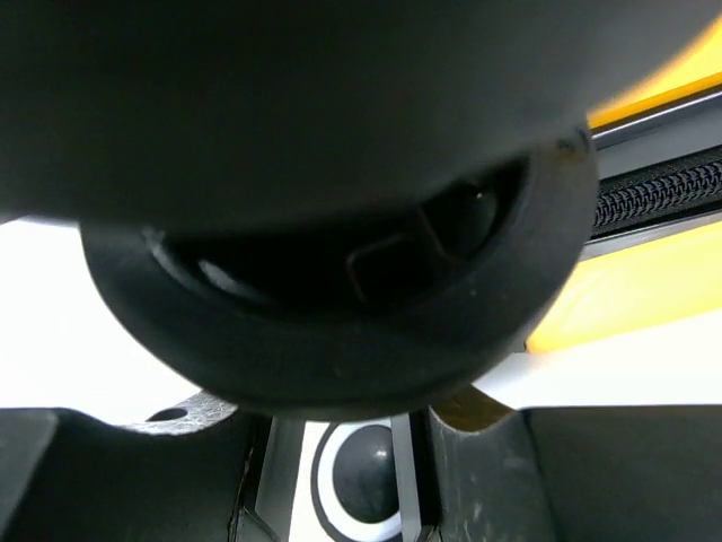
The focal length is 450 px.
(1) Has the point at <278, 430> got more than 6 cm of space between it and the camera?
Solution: Yes.
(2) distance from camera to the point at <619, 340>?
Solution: I'd say 19.6 cm.
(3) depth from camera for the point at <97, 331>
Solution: Estimated at 34.4 cm.
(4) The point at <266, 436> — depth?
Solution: Close to 8.4 cm.
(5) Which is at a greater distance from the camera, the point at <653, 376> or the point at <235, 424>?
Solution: The point at <653, 376> is deeper.
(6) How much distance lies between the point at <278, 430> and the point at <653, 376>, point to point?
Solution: ~16.5 cm
